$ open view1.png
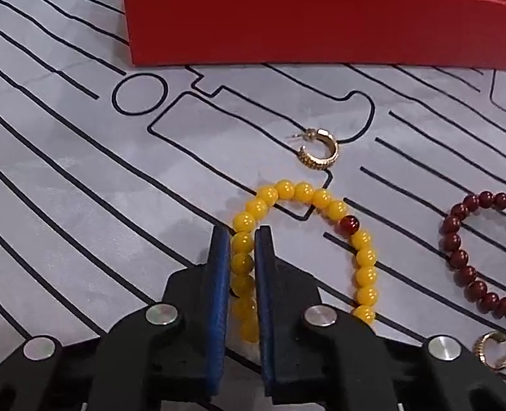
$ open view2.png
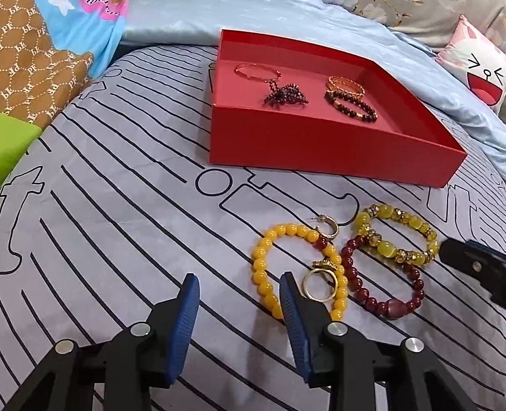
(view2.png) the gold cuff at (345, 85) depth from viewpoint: 14 inches
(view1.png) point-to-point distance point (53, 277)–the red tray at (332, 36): 6 inches
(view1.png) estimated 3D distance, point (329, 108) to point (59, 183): 5 inches
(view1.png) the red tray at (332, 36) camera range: 7 inches
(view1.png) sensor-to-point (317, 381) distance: 3 inches
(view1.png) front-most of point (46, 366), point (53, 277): point (46, 366)
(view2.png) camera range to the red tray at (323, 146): 7 inches
